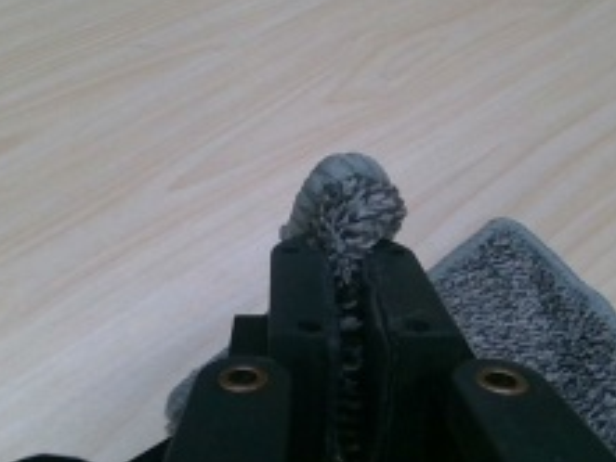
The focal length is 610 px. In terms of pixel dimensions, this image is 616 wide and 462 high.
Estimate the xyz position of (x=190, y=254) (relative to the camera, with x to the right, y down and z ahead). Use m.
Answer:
(-0.041, 0.008, 0.208)

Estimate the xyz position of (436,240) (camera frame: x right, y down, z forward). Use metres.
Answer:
(0.044, 0.004, 0.213)

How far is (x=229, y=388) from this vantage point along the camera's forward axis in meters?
0.071

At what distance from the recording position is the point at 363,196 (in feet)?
0.401

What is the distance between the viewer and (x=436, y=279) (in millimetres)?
202

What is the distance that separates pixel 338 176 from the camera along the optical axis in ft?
0.412

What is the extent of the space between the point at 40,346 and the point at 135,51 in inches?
5.30

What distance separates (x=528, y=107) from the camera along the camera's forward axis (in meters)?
0.246

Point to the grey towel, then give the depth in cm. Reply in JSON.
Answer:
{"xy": [344, 210], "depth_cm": 12.1}

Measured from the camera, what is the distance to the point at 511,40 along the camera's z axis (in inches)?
10.47

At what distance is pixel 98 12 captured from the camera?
0.273 meters

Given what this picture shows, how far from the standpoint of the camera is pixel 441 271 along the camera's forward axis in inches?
8.05

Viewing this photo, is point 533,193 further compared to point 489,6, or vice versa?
point 489,6

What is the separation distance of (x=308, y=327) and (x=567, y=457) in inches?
1.48

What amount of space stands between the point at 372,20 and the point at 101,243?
0.152 m

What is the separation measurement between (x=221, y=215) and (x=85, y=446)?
89mm

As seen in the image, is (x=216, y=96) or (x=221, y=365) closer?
(x=221, y=365)

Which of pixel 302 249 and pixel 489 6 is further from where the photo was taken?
pixel 489 6
